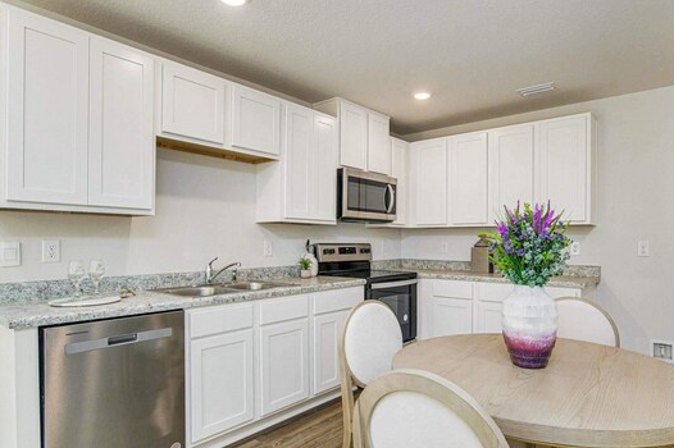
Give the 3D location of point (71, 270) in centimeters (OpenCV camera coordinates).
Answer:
(-127, 23, 208)

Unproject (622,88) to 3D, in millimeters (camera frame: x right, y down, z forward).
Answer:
(2263, -1070, 3193)

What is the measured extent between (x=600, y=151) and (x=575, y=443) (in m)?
3.16

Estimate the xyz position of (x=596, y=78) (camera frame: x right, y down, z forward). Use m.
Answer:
(1.93, -1.08, 3.01)

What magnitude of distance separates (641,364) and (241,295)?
1.96 metres

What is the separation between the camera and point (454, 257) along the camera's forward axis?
428cm

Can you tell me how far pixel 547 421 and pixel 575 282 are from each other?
2.32 meters

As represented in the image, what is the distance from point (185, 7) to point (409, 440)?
2304 mm

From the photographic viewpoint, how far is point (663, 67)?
9.10 ft

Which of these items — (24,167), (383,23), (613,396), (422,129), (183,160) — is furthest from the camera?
(422,129)

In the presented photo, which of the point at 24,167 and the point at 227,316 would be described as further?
the point at 227,316

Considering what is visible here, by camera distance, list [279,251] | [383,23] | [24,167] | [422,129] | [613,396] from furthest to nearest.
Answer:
[422,129]
[279,251]
[383,23]
[24,167]
[613,396]

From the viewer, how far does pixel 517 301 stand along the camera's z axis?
144 cm

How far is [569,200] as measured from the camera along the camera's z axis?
3.27 meters

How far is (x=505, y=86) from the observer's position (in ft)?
10.6

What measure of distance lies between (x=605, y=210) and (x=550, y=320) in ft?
8.19

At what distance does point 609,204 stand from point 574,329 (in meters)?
1.83

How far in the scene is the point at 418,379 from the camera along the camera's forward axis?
2.75 feet

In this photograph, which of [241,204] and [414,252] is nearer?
[241,204]

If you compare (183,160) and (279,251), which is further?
(279,251)

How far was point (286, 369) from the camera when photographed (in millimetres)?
2705

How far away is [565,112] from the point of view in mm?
3613

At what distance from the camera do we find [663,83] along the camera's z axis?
3061mm
